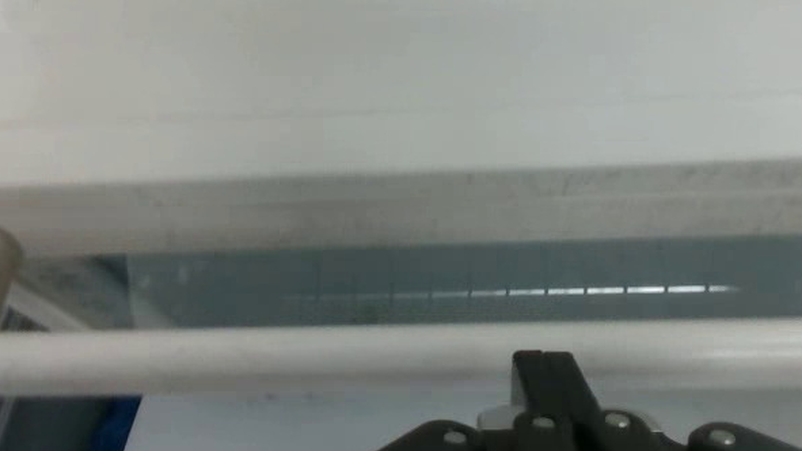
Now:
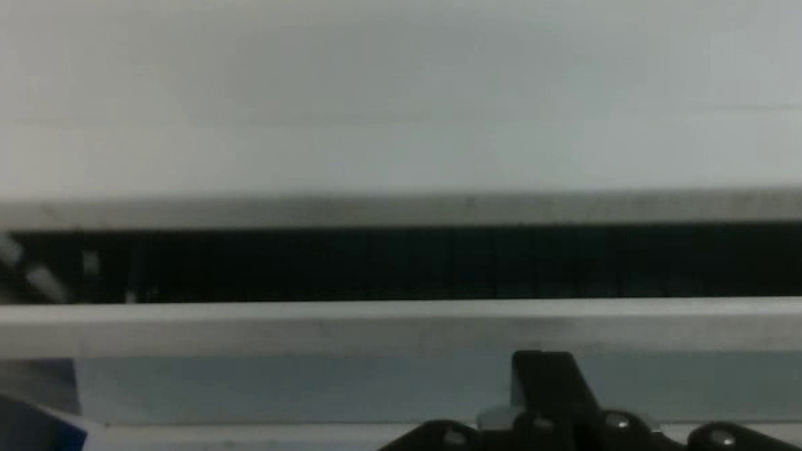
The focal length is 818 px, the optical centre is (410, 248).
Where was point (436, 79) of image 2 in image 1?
[441, 82]
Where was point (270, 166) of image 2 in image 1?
[311, 156]
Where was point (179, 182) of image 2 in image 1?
[240, 170]
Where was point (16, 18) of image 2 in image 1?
[103, 38]
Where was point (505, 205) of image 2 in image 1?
[498, 184]
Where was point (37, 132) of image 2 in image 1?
[126, 132]
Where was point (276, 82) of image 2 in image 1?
[313, 87]
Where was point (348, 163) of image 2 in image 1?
[372, 152]
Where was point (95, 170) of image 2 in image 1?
[174, 161]
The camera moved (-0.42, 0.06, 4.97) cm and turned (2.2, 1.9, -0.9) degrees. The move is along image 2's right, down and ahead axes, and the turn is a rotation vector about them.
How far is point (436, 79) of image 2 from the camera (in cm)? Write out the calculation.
Match in image 1: (441, 82)
Lens distortion: small
With the camera's turn undone = (441, 82) rotated by (-2.2, -1.9, 0.9) degrees = (416, 115)
Shift in y = 115 - 79 = 36 px
Pixels from centre = 115 - 248 = -133 px
Depth = (focal length · move down - pixels from centre · move ahead) / shift = (818 · 0.06 - (-133) · 4.97) / 36 = (49.08 - (-661.01)) / 36 = 710.09 / 36 = 19.7 cm
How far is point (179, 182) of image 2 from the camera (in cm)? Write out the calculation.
Match in image 1: (240, 170)
Lens distortion: small
With the camera's turn undone = (240, 170) rotated by (-2.2, -1.9, 0.9) degrees = (213, 198)
Shift in x = 213 - 179 = 34 px
Pixels from centre = 213 - 410 = -197 px
Depth = (focal length · move right - pixels from centre · move ahead) / shift = (818 · (-0.42) - (-197) · 4.97) / 34 = (-343.56 - (-979.09)) / 34 = 635.53 / 34 = 18.7 cm
